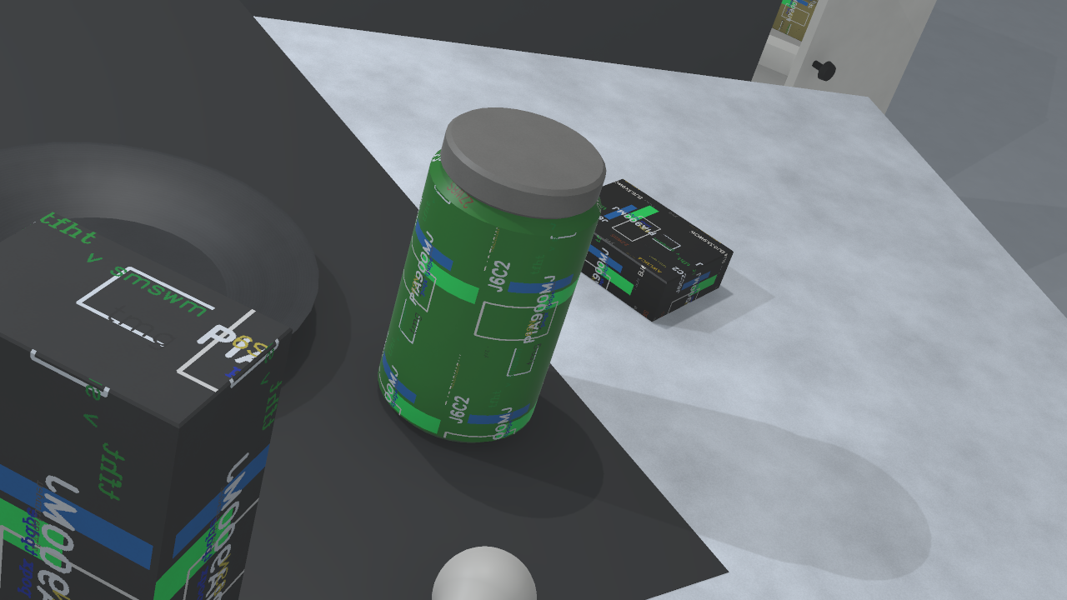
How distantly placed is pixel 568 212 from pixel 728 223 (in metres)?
0.338

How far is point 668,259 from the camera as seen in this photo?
2.558ft

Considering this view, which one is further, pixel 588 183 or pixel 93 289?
pixel 588 183

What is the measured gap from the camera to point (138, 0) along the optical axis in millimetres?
935

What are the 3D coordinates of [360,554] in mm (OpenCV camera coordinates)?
(-73, 107, 570)

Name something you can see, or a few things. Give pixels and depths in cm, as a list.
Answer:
- box (651, 253): 78.0 cm

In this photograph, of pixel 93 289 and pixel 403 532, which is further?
pixel 403 532

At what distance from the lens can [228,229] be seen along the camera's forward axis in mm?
719

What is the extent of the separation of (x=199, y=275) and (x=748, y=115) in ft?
1.663

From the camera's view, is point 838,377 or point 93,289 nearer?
point 93,289

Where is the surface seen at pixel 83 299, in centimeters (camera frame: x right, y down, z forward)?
(-14.1, 0.0, 42.4)

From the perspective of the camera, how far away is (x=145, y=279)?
17.36 inches

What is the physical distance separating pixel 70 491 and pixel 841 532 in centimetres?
38.7

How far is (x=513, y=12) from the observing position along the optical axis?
4.084 ft

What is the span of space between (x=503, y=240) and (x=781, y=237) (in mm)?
370

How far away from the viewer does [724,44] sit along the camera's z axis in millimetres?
1323

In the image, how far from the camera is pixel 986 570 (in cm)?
67.1

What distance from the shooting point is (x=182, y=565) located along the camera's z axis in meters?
0.441
